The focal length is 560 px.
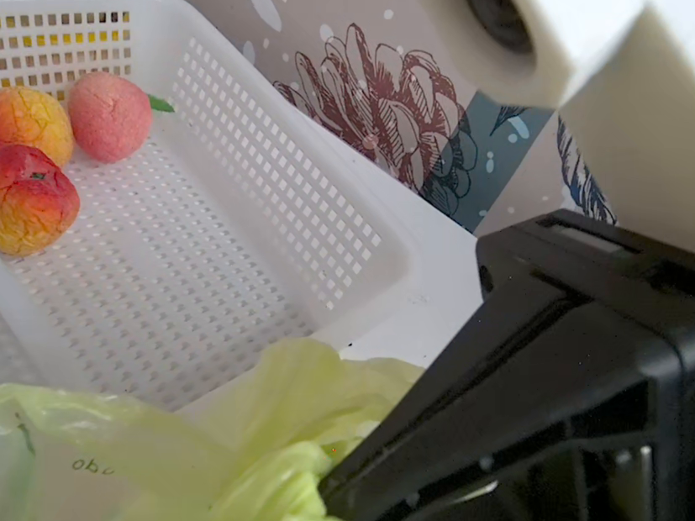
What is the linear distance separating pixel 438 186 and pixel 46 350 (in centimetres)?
55.8

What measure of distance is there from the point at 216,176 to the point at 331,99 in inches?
10.89

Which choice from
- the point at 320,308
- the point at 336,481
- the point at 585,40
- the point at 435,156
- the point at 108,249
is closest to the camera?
the point at 585,40

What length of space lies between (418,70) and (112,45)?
33.9 cm

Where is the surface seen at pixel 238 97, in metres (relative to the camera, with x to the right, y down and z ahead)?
(-0.093, -0.127, 0.495)

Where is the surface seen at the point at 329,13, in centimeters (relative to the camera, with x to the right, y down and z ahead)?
(-2.3, -27.0, 69.9)

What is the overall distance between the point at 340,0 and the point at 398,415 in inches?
25.62

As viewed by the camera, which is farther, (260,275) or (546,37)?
(260,275)

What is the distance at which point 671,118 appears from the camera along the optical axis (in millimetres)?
94

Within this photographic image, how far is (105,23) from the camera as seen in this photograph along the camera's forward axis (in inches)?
19.33

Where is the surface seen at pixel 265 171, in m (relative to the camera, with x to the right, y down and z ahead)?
(-0.070, -0.069, 0.490)

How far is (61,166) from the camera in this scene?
0.445 metres

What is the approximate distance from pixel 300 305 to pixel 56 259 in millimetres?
189

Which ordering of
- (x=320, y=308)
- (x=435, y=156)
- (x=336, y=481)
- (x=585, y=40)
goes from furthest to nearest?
(x=435, y=156) > (x=320, y=308) > (x=336, y=481) > (x=585, y=40)

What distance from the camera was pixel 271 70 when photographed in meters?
0.771

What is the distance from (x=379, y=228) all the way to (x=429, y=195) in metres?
0.333

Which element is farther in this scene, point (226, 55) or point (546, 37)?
point (226, 55)

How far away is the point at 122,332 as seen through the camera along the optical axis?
15.69 inches

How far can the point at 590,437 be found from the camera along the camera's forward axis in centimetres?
9.5

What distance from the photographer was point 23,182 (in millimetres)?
368

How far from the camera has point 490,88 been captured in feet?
0.331

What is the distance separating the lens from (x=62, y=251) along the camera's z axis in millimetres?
422

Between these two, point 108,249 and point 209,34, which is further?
point 209,34
